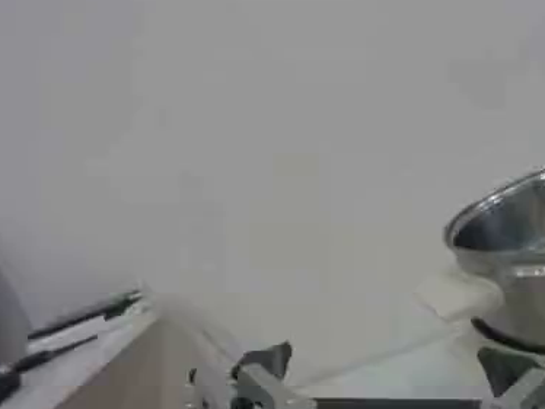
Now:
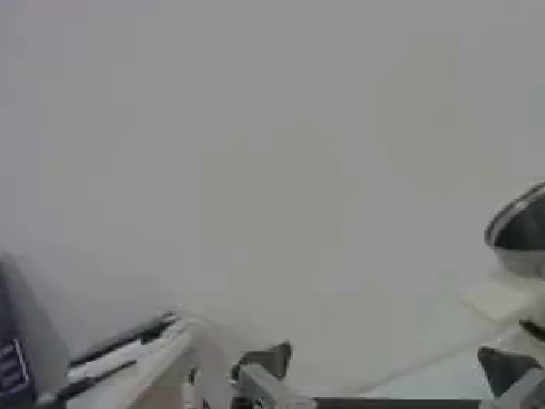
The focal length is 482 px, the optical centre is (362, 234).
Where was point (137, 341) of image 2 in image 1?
[100, 317]
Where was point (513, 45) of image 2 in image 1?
[492, 46]
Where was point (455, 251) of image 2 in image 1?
[423, 245]
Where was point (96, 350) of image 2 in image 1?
[57, 323]
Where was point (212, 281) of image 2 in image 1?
[179, 261]
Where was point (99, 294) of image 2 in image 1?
[64, 268]
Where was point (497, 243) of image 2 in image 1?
[456, 242]
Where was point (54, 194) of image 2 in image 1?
[22, 163]
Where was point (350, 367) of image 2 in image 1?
[313, 354]
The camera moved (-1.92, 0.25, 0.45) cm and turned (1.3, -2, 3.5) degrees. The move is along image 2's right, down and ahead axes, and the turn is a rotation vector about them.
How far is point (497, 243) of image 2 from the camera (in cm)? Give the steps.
In image 1: (456, 242)
Lens distortion: small
With the camera's turn undone = (456, 242) rotated by (-1.3, 2, -3.5) degrees = (474, 247)
Shift in x = 474 - 497 = -23 px
Pixels from centre = 474 - 362 = 112 px
Depth = (focal length · move right - pixels from centre · move ahead) / shift = (482 · (-1.92) - 112 · 0.45) / (-23) = (-925.44 - 50.4) / (-23) = -975.84 / (-23) = 42.4 cm
